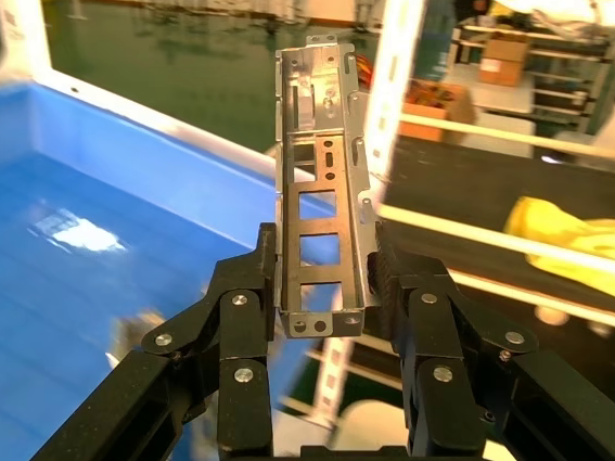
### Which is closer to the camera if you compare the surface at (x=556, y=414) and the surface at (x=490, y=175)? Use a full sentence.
Between the surface at (x=556, y=414) and the surface at (x=490, y=175), the lens is nearest to the surface at (x=556, y=414).

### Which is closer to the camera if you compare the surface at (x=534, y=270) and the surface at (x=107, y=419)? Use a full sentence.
Between the surface at (x=534, y=270) and the surface at (x=107, y=419), the lens is nearest to the surface at (x=107, y=419).

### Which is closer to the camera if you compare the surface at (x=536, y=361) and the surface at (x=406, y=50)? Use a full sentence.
Between the surface at (x=536, y=361) and the surface at (x=406, y=50), the lens is nearest to the surface at (x=536, y=361).

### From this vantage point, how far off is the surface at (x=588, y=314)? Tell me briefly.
The scene depth at the surface at (x=588, y=314) is 0.972 m.

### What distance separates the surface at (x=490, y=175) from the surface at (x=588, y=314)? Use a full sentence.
The direct distance between the surface at (x=490, y=175) and the surface at (x=588, y=314) works out to 0.570 m.

